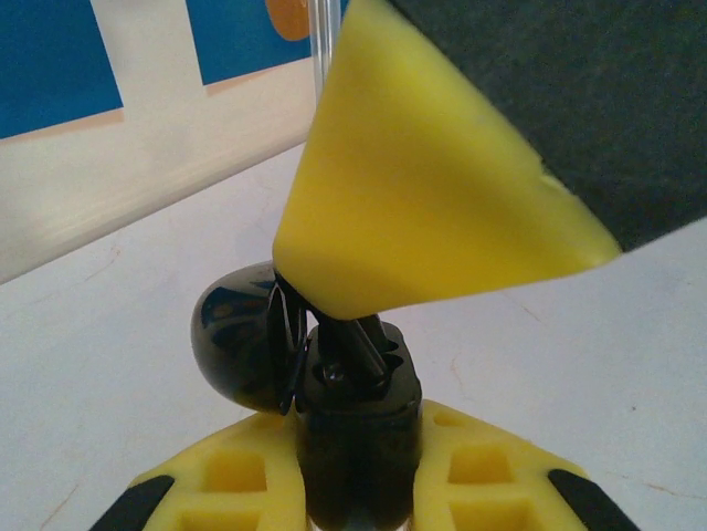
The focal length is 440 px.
<question>Which of the charging case near (238, 343) and the spot at (671, 468) is the camera farther from?</question>
<answer>The spot at (671, 468).</answer>
<question>Which of the spot at (83, 48) and the spot at (408, 242) is the camera farther from?</question>
<answer>The spot at (83, 48).</answer>
<question>Which of the spot at (106, 304) and the spot at (220, 100) is the camera farther from?</question>
<answer>The spot at (220, 100).</answer>
<question>Report the depth value at the spot at (31, 206). Report lengths in metres.</question>
<answer>0.479 metres.</answer>
<question>Between the charging case near (238, 343) and the spot at (408, 242), how far is it, in metres?</question>
<answer>0.029 metres.</answer>
<question>So how far away from us is the spot at (118, 134) in this picture, in metres?</question>
<answer>0.537 metres.</answer>
